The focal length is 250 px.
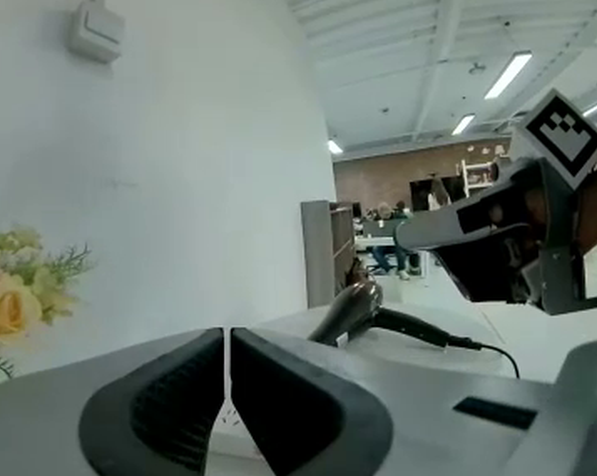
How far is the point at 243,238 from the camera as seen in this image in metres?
0.737

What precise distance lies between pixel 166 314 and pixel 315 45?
271.0cm

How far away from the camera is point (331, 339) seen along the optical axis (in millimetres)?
405

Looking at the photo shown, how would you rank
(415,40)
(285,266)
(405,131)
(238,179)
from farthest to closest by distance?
(405,131)
(415,40)
(285,266)
(238,179)

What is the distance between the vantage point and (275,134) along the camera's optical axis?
3.351 feet

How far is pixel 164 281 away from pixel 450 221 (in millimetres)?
461

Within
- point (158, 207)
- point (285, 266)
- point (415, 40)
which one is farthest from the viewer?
point (415, 40)

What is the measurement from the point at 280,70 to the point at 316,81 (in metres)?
1.099

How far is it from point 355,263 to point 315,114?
3.689 feet

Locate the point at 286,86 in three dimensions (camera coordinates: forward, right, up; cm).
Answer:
(123.6, -2.9, 81.8)

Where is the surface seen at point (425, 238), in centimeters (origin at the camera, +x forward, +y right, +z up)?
(20.2, 10.0, -0.1)

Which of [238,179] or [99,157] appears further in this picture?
[238,179]

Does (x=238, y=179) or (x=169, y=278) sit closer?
(x=169, y=278)

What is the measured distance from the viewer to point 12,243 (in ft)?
0.511

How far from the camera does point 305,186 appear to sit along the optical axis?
136.3cm

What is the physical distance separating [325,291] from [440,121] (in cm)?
513.6

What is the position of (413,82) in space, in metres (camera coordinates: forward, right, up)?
(3.162, 1.714, 2.067)

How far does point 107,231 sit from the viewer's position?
1.069 ft

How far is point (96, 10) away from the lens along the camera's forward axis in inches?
8.69

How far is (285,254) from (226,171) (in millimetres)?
482

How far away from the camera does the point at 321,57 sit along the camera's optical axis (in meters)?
2.376

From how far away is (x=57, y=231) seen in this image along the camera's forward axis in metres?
0.245

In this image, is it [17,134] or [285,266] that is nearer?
[17,134]
